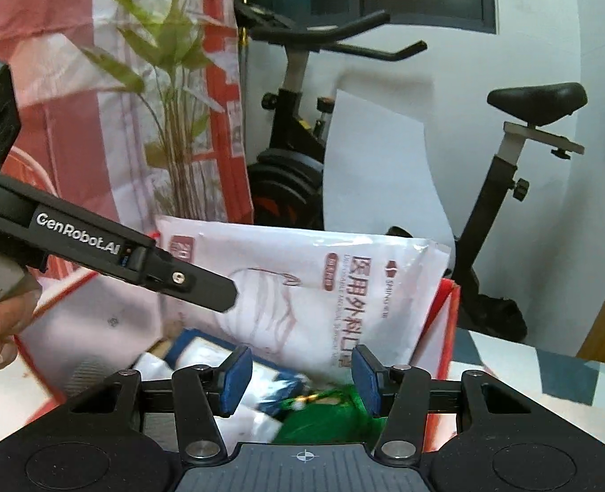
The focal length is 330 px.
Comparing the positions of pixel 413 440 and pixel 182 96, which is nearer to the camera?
pixel 413 440

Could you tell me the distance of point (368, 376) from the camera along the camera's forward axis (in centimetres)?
11.1

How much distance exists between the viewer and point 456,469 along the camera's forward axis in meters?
0.048

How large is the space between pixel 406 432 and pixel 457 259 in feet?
2.643

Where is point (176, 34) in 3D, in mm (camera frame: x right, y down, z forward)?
(-260, -449, 558)

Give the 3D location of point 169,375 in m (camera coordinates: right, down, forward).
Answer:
(-0.117, 0.111, 0.258)

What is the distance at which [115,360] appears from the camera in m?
0.284

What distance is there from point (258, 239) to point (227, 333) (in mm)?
90

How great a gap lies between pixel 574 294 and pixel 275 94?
92.1cm

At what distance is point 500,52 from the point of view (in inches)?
28.31

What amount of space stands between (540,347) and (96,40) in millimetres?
1229

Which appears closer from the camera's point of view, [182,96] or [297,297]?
[297,297]

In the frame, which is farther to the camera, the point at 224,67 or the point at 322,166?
the point at 322,166

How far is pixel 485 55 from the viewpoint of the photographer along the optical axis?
74.7 cm

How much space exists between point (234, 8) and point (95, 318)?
775 millimetres

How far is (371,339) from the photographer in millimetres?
252

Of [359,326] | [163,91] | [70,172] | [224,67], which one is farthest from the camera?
[224,67]

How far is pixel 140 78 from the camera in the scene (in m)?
0.528

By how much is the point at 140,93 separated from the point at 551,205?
3.655ft

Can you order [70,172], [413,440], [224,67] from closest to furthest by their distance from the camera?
[413,440] → [70,172] → [224,67]

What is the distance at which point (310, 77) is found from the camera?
104.8cm

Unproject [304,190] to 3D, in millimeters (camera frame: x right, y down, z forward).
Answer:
(5, -152, 904)

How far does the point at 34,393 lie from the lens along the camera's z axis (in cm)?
26.5
